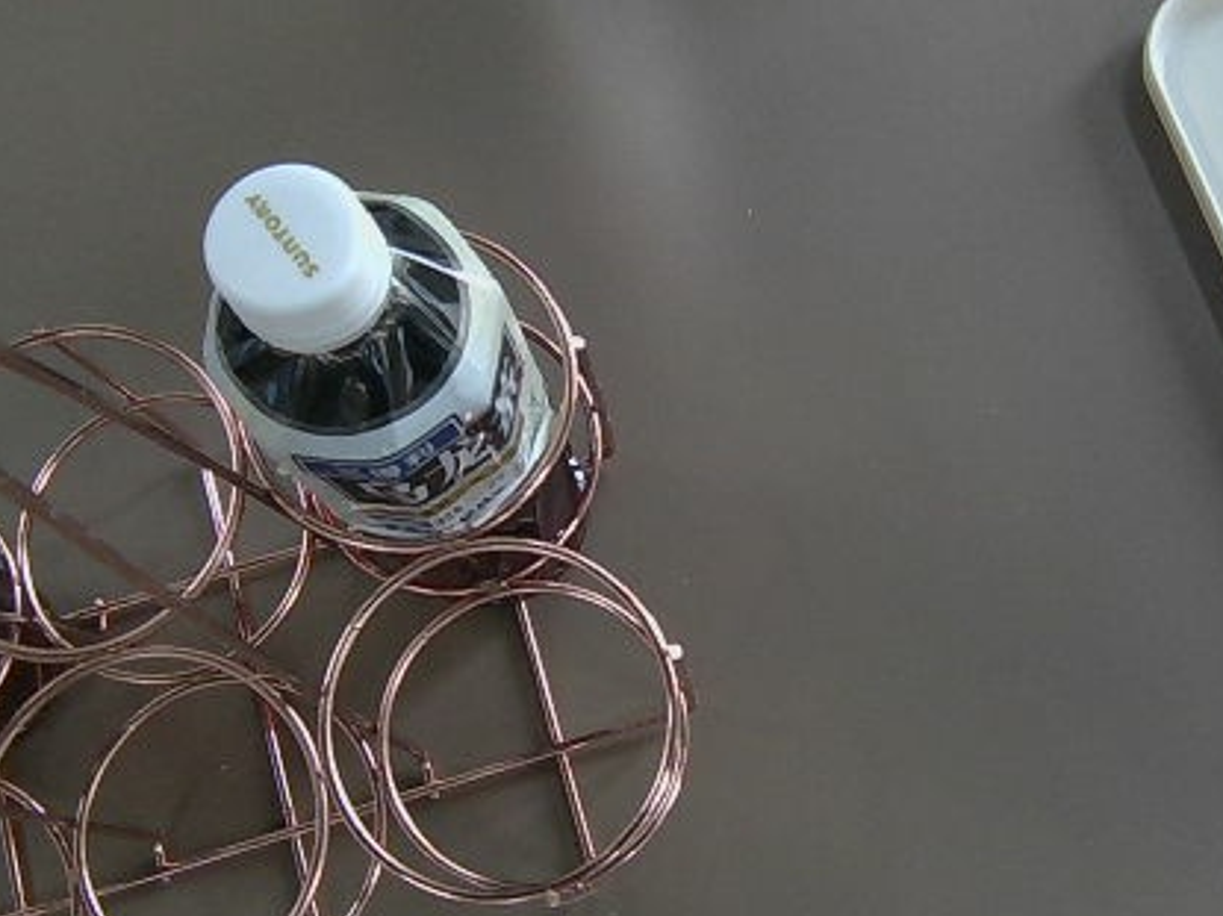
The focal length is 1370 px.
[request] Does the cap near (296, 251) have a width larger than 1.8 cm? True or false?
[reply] true
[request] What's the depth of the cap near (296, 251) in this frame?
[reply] 245 mm
